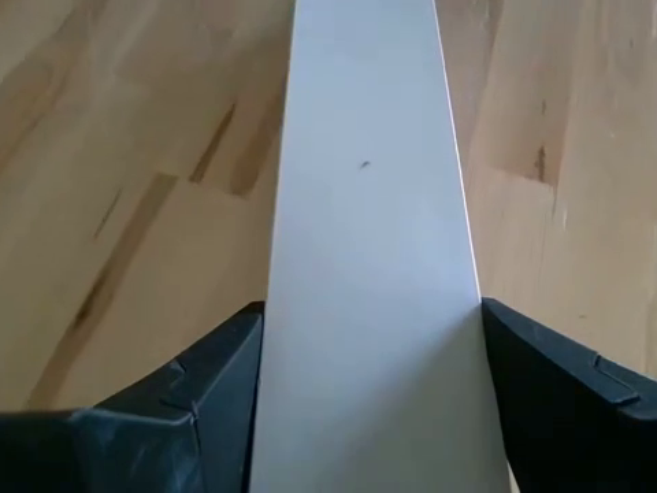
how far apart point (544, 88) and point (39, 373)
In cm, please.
Approx. 26.0 cm.
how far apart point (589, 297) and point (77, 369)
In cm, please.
Approx. 20.5 cm.
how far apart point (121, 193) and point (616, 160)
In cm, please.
Approx. 23.0 cm.
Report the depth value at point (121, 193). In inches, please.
Approx. 7.5 in.
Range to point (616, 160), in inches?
Approx. 8.3 in.
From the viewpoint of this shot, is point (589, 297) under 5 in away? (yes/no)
No.
